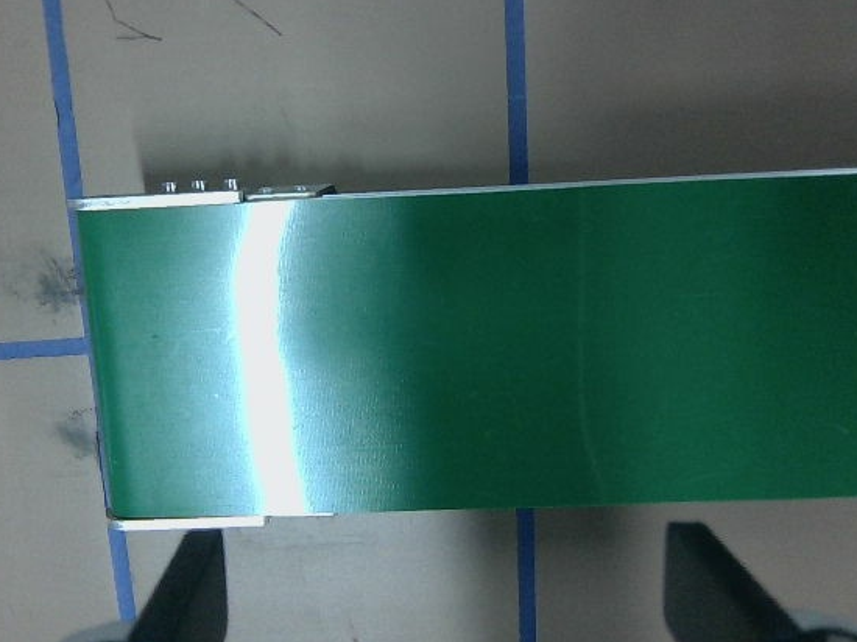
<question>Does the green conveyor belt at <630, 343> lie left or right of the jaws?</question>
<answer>Right</answer>
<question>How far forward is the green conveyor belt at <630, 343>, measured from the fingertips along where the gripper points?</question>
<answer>17.3 centimeters</answer>
